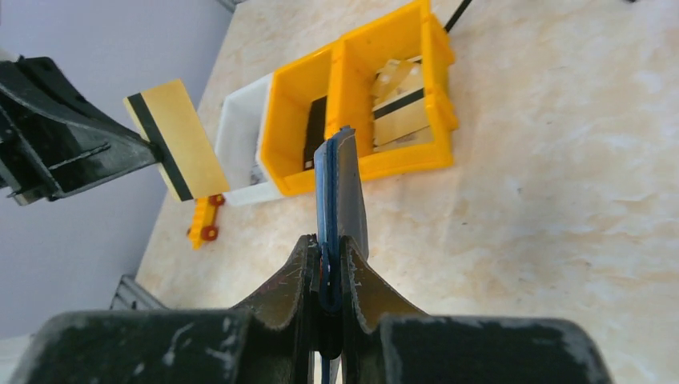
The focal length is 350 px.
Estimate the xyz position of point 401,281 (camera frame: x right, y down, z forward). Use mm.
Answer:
(67, 93, 373)

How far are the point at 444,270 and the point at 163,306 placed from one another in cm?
55.0

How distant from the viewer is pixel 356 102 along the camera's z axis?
16.66 inches

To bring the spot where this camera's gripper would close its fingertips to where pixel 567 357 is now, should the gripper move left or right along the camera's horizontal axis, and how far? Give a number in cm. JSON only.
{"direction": "right", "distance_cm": 2.5}

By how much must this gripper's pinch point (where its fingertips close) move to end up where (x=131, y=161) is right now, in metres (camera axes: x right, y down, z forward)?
(-0.152, -0.045, 0.108)

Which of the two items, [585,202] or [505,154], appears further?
[505,154]

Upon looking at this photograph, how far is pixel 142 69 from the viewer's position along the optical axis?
76.9 centimetres

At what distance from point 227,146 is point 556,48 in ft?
1.488

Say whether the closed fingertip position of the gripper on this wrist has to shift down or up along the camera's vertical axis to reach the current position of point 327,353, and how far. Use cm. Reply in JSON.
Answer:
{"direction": "down", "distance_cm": 3.0}

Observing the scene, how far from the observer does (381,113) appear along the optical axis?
1.422 feet

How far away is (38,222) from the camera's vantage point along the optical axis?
2.191ft

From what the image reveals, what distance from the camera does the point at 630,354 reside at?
9.70 inches

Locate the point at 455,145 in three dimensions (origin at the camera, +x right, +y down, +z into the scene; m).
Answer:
(0.127, -0.054, 0.381)

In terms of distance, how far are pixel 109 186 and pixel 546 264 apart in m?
0.825

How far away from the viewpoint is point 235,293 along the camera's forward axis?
0.536 m

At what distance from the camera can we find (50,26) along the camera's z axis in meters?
0.647

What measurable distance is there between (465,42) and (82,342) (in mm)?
463

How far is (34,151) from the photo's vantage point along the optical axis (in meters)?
0.246

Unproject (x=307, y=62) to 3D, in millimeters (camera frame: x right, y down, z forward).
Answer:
(-43, -179, 470)

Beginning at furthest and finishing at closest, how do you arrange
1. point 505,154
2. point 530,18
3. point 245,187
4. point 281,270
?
point 245,187 → point 530,18 → point 505,154 → point 281,270

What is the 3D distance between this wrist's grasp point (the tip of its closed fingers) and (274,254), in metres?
0.377

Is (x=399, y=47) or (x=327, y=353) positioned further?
(x=399, y=47)

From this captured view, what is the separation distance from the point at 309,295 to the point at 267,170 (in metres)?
0.399

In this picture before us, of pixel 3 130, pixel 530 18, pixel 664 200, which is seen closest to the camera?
pixel 3 130

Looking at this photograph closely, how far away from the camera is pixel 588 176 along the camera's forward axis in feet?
0.968

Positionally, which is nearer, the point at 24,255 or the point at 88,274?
the point at 24,255

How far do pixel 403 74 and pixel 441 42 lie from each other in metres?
0.066
